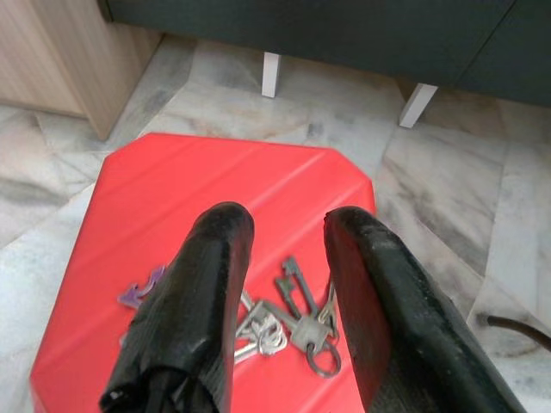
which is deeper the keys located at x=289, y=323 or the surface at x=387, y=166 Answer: the surface at x=387, y=166
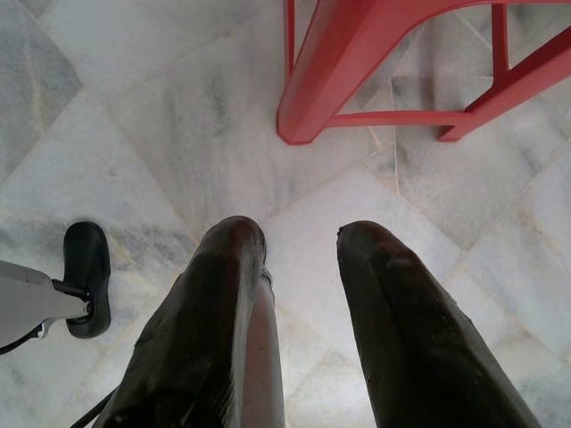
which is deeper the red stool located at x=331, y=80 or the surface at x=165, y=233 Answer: the surface at x=165, y=233
